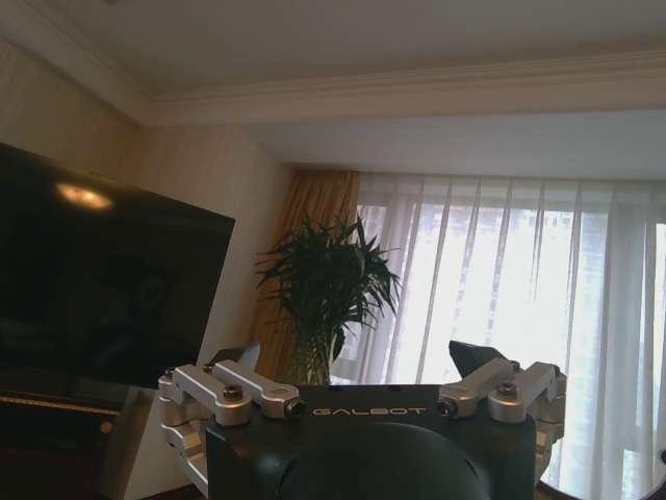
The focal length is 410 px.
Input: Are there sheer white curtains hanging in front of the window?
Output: Yes, sheer white curtains cover the window.
Input: farther from camera: the potted plant at (329, 288) than the surface at (123, 58)?
Output: Nope.
Input: How far is the surface at (153, 80) from me, looking through this camera (centimetres)?
Output: 258
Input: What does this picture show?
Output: It shows a room seen from a robot's gripper, with a large dark television on the left, a leafy green plant in the corner and a bright curtained window on the right.
Input: How far is the surface at (256, 186) from where the picture was taken (centimetres)?
Output: 271
